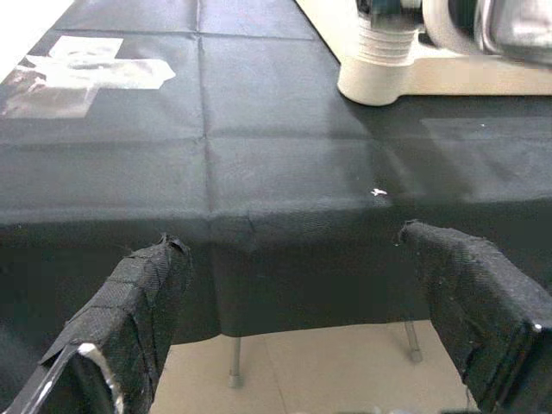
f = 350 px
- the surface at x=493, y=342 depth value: 0.067 m.
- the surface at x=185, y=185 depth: 0.228 m.
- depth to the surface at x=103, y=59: 0.341 m.
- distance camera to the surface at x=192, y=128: 0.271 m.
